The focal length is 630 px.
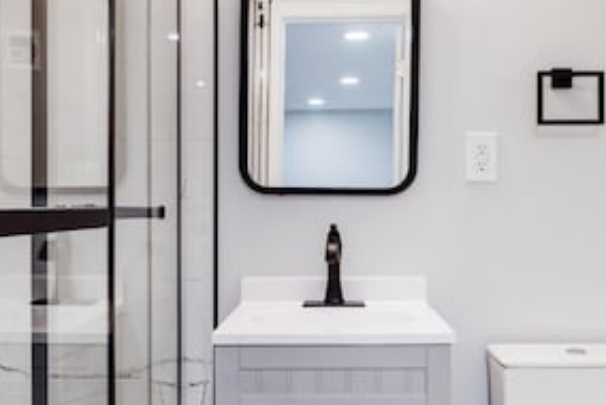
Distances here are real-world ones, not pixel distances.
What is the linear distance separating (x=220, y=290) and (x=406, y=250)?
0.54 m

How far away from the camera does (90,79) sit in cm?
112

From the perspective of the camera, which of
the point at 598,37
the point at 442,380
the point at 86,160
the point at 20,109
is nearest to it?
the point at 20,109

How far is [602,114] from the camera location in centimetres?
173

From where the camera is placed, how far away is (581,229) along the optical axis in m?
1.74

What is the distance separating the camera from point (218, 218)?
5.85 ft

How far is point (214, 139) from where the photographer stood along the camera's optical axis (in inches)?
69.6

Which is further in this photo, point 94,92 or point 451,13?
point 451,13

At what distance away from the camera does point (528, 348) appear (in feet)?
5.46

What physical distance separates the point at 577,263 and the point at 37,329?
1.41m

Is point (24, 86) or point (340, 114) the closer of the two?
point (24, 86)

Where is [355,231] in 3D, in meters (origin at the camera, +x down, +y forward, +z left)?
(0.08, 1.77, -0.15)

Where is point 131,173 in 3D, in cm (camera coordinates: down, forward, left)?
(-6, 135, 36)

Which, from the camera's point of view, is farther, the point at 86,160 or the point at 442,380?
the point at 442,380

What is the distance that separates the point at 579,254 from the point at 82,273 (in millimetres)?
1330

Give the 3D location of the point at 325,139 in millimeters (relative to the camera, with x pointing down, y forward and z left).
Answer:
(-184, 1812, -68)

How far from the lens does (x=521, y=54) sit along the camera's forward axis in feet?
5.70

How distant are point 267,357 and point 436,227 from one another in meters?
0.66

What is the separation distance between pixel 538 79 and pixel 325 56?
23.8 inches

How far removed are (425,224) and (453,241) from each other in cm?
9

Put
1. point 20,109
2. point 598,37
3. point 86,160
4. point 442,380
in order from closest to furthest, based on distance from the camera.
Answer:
point 20,109 → point 86,160 → point 442,380 → point 598,37

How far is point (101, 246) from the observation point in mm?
1177

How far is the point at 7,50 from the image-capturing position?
2.74ft
